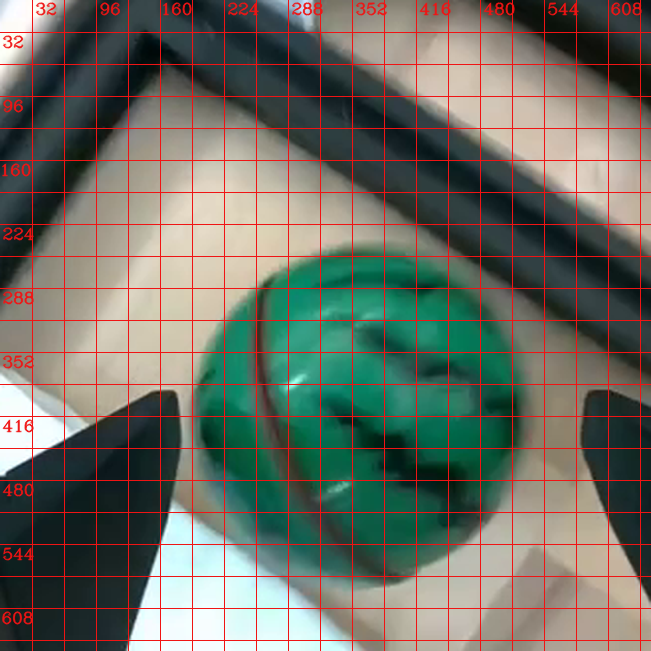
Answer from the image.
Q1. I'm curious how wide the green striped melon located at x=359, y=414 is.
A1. 0.060m

